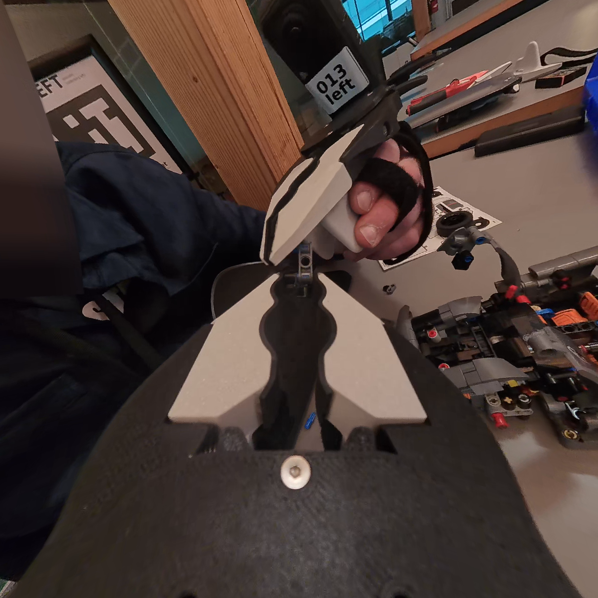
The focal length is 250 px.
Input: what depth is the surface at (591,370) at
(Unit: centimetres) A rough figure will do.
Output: about 10 centimetres
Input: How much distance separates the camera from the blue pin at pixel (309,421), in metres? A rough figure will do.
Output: about 0.24 metres
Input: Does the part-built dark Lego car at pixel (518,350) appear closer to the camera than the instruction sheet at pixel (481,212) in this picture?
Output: yes
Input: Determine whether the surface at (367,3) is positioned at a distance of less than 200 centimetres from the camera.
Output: no
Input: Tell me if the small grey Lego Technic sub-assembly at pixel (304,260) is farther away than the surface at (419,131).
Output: no
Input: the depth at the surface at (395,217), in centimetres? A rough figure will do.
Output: about 17 centimetres
